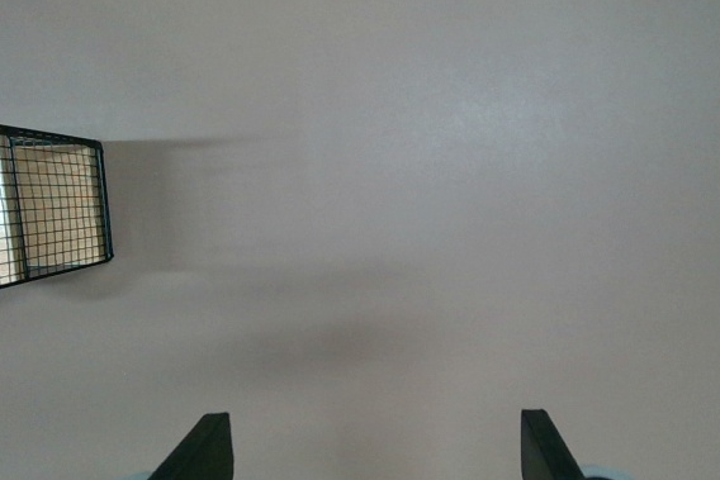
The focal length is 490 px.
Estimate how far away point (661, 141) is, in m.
0.621
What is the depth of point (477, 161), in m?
0.627
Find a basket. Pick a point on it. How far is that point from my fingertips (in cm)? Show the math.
Where the fingertips would meet: pixel (376, 419), depth ≈ 16.4 cm
Basket: pixel (52, 208), depth ≈ 55.1 cm
Ahead = object depth - fingertip depth = 55.1 - 16.4 = 38.7 cm
Right of the fingertips ≈ -39.3 cm
Down from the fingertips ≈ -9.7 cm
Total distance = √(ahead² + right² + down²) = √(38.7² + (-39.3)² + (-9.7)²) = 56.0 cm
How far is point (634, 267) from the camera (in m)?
0.641
